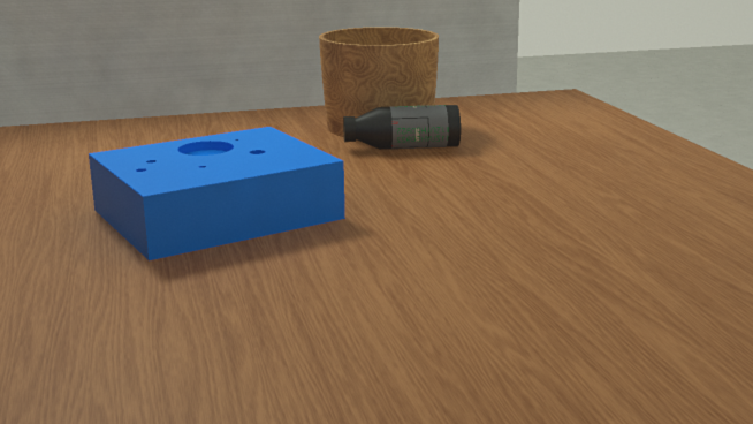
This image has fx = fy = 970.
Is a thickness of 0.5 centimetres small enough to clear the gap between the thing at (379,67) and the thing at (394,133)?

Yes.

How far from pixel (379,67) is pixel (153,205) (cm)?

42.1 centimetres.

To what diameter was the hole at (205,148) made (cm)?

5.4 centimetres.

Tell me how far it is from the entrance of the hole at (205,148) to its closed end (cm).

0.9 centimetres.

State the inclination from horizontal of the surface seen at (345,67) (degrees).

87°.

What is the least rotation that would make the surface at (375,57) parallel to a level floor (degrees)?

88°.

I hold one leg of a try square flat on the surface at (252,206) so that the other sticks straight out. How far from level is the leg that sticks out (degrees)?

0°.

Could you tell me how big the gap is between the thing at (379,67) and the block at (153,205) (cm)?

17.5 centimetres.

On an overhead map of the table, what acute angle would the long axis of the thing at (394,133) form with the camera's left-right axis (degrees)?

5°.

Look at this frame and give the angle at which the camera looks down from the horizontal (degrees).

19°.

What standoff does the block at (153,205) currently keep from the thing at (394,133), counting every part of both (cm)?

12.0 centimetres.

